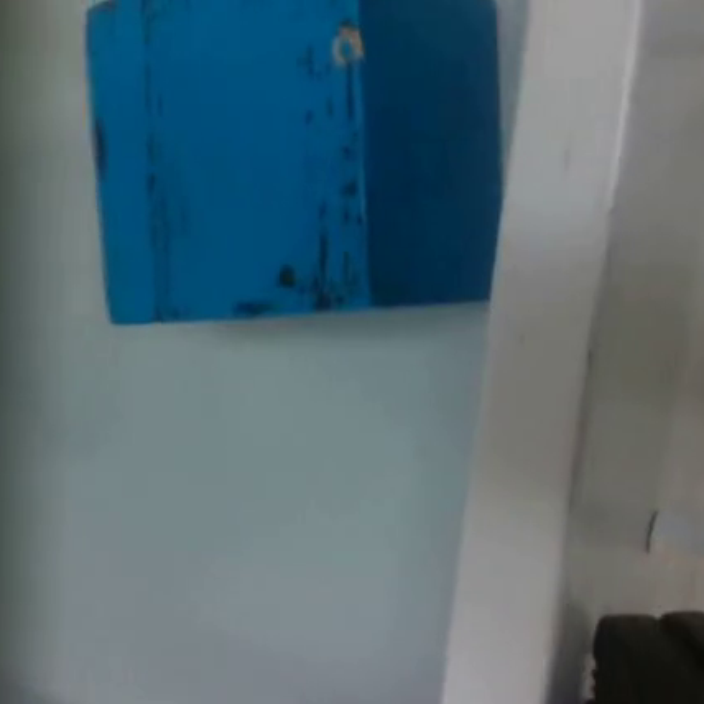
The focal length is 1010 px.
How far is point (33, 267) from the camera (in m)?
0.249
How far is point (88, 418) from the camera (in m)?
0.245
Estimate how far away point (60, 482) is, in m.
0.254
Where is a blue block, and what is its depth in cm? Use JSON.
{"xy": [295, 155], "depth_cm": 14.7}
